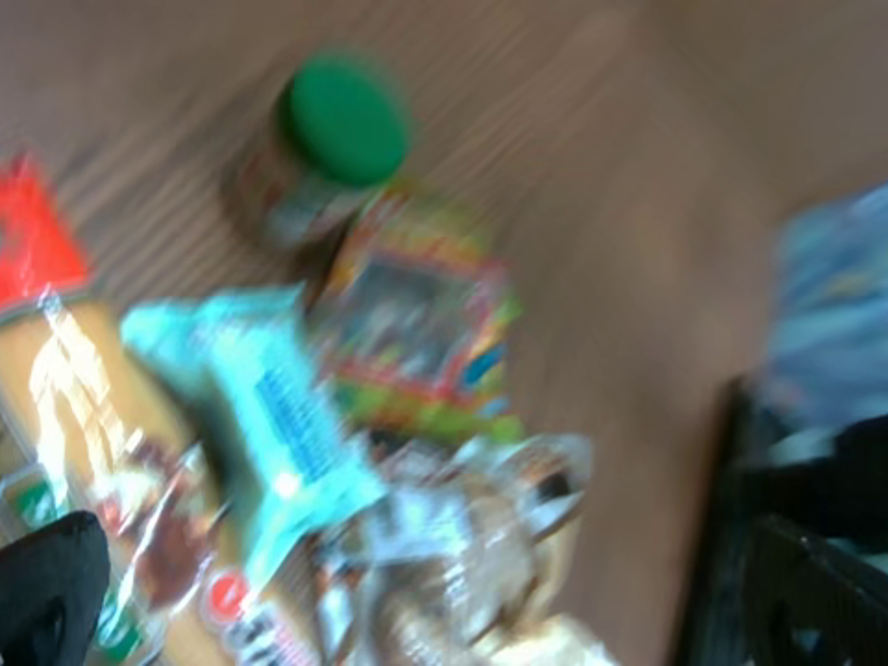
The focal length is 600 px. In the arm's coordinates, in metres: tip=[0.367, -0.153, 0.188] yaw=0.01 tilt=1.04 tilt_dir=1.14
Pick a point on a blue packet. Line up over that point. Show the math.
Blue packet: at (221, 345)
Spot straight below the gripper: (119, 581)
Gap right in the image ≈ 0.013 m
Gap up in the image ≈ 0.093 m
Image right, in the arm's axes = (cos(yaw), sin(yaw)) = (cos(0.01), sin(0.01)) = (1.000, 0.010)
Image up, in the arm's axes = (-sin(yaw), cos(yaw)) = (-0.010, 1.000)
Move = gap right * image right + gap up * image up = 0.013 * (1.000, 0.010) + 0.093 * (-0.010, 1.000) = (0.012, 0.093) m
Goal = tip + move = (0.367, -0.153) + (0.012, 0.093) = (0.379, -0.060) m
Distance to move = sqrt(0.012^2 + 0.093^2) = 0.094 m
Lined up before the move (within 0.02 m)? 0.094 >= 0.02, so no
